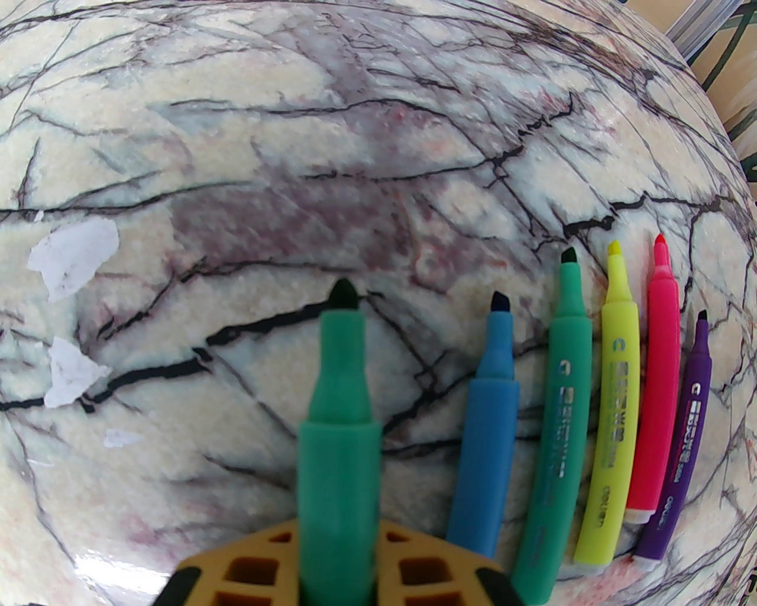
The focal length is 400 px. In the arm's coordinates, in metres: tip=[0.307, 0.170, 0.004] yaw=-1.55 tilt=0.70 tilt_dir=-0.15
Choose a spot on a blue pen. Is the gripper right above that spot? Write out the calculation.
Blue pen: pixel (492, 392)
Spot straight below the gripper: (344, 496)
Gap right in the picture ≈ 0.038 m
Gap up in the picture ≈ 0.027 m
Picture right, in the arm's axes = (cos(yaw), sin(yaw)) = (cos(-1.55), sin(-1.55)) = (0.021, -1.000)
Picture up, in the arm's axes = (-sin(yaw), cos(yaw)) = (1.000, 0.021)
Move = gap right × picture right + gap up × picture up = 0.038 × (0.021, -1.000) + 0.027 × (1.000, 0.021) = (0.028, -0.037) m
Target = tip + move = (0.307, 0.170) + (0.028, -0.037) = (0.335, 0.133) m
Distance to move = √(0.028² + (-0.037)²) = 0.046 m
Lined up (within 0.02 m)? 0.046 ≥ 0.02, so no
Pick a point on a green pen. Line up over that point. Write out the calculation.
Green pen: pixel (340, 436)
Spot straight below the gripper: (344, 496)
Gap right in the picture ≈ -0.007 m
Gap up in the picture ≈ 0.021 m
Picture right, in the arm's axes = (cos(yaw), sin(yaw)) = (cos(-1.55), sin(-1.55)) = (0.021, -1.000)
Picture up, in the arm's axes = (-sin(yaw), cos(yaw)) = (1.000, 0.021)
Move = gap right × picture right + gap up × picture up = -0.007 × (0.021, -1.000) + 0.021 × (1.000, 0.021) = (0.021, 0.007) m
Target = tip + move = (0.307, 0.170) + (0.021, 0.007) = (0.328, 0.177) m
Distance to move = √(0.021² + 0.007²) = 0.022 m
Lined up before the move (within 0.02 m)? 0.022 ≥ 0.02, so no
